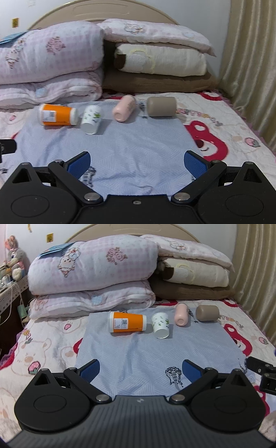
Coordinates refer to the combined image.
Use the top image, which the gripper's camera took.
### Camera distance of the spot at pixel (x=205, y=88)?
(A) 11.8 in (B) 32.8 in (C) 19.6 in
B

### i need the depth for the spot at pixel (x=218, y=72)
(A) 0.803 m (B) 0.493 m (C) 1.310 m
C

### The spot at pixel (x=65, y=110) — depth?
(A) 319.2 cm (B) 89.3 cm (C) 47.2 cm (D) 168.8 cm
C

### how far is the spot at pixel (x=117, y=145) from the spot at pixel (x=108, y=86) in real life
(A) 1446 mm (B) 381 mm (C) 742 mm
B

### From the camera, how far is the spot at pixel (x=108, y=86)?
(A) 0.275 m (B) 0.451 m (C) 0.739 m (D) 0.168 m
C

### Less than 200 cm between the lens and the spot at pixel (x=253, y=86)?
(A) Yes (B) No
A

